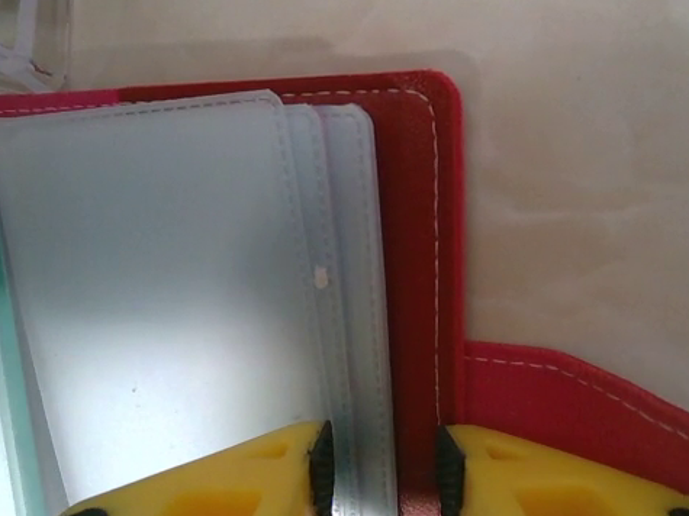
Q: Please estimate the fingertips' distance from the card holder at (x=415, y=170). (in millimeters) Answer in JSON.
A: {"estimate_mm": 46}
